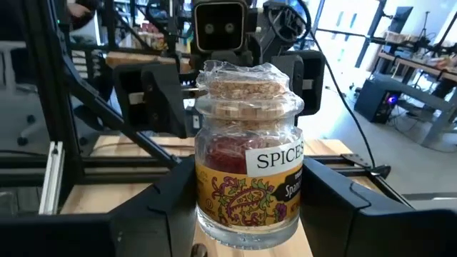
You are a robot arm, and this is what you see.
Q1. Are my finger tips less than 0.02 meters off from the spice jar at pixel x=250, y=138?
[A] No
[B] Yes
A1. A

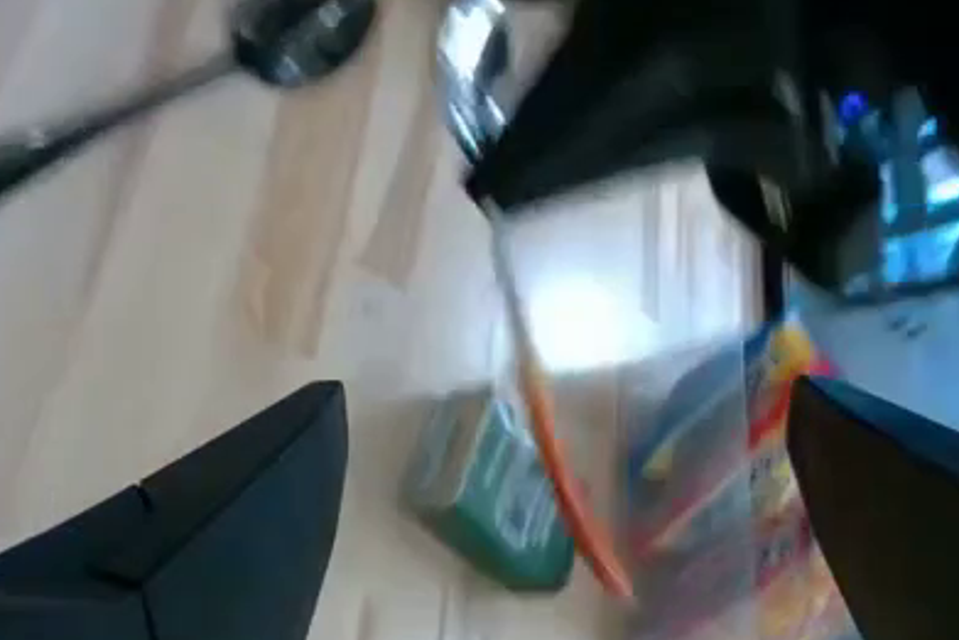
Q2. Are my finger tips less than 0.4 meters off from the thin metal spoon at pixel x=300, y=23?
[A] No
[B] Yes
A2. B

